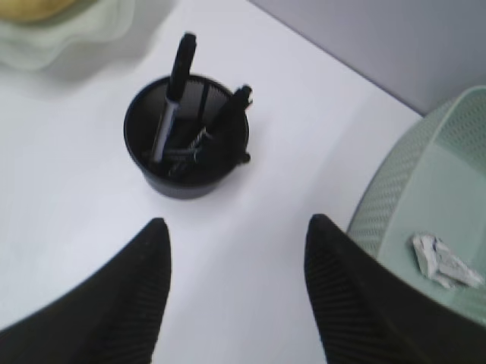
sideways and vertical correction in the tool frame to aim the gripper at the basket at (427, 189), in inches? The alignment correction needed for the basket at (427, 189) in the tool frame is 7.5 inches to the right and 4.0 inches down.
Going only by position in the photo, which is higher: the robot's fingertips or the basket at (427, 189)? In the photo, the basket at (427, 189) appears higher than the robot's fingertips.
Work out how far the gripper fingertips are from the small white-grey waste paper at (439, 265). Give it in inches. Close to 12.0 inches.
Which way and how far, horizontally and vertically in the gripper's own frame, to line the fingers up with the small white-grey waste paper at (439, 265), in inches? To center the small white-grey waste paper at (439, 265) on the tool axis, the gripper moves 7.5 inches to the right and 6.2 inches down.
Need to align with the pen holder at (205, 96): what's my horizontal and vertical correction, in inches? About 0.9 inches to the left and 0.2 inches up.
